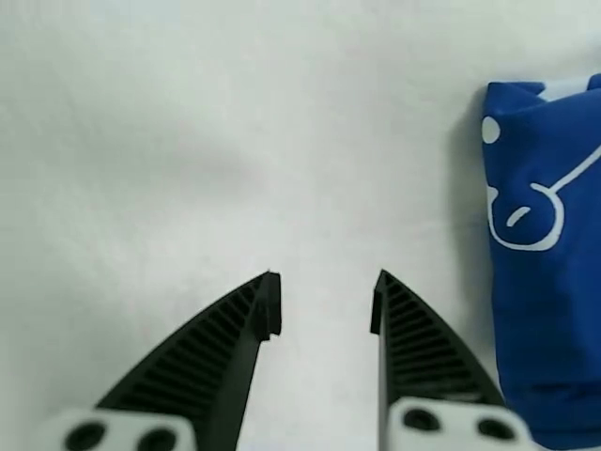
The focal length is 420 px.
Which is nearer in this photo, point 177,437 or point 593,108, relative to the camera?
point 177,437

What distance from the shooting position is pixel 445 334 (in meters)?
0.099

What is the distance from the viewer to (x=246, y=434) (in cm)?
22.7

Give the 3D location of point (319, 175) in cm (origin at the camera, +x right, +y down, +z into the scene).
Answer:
(0.8, -2.1, 17.8)

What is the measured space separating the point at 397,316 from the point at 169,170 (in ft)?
0.378

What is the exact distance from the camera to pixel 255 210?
0.602 feet

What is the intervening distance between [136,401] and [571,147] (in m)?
0.157

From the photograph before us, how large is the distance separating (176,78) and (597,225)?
16.7 cm

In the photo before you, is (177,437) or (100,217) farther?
(100,217)

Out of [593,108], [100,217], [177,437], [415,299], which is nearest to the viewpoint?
[177,437]

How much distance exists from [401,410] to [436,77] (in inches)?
5.14

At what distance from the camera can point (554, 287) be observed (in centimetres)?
16.1

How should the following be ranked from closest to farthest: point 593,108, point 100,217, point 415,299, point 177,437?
point 177,437, point 415,299, point 593,108, point 100,217

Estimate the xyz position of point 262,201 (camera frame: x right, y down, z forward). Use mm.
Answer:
(-16, -10, 182)

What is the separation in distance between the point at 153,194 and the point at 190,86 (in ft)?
0.157

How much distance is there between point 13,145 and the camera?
17.4 cm

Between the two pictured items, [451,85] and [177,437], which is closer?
[177,437]

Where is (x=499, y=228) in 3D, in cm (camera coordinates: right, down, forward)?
(7.8, 0.1, 16.7)

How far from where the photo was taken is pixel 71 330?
20.5 cm

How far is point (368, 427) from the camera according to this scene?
225 mm

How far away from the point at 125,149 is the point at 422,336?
13.7 cm

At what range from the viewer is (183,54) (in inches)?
6.35

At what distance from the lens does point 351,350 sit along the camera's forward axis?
208 mm
